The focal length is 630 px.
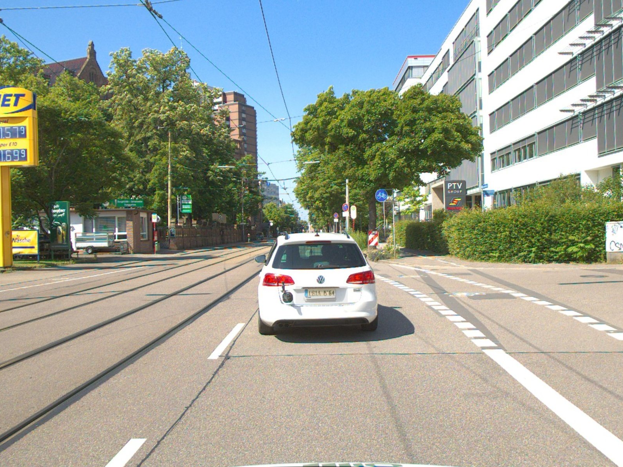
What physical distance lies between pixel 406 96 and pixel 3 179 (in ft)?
66.6

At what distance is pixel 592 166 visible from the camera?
108 feet

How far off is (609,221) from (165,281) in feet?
50.9

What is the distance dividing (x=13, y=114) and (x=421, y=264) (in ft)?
63.7

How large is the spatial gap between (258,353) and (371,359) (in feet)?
5.10

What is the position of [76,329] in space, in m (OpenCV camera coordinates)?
(-3.91, 1.52, 10.50)

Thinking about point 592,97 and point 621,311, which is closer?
point 621,311

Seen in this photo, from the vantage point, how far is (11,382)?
677 centimetres

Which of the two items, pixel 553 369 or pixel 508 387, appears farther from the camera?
pixel 553 369

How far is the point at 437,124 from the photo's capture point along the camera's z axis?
31.1 m

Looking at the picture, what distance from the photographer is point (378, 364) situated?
7.56 metres

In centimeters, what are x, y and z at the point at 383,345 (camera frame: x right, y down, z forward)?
(95, 142, 836)

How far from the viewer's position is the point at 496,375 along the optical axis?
667cm

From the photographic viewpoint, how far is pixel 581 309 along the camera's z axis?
11.2 metres

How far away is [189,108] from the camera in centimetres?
7193

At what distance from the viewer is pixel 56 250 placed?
1437 inches

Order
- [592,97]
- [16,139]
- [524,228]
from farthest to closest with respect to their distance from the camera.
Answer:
[592,97], [16,139], [524,228]

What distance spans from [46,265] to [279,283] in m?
27.2

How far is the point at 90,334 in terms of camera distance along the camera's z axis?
9996mm

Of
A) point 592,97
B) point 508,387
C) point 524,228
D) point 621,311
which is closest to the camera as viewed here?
point 508,387

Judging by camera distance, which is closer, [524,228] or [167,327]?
[167,327]

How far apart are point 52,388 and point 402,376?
3.62 meters

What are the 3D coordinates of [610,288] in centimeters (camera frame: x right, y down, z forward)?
(659, 116, 1380)
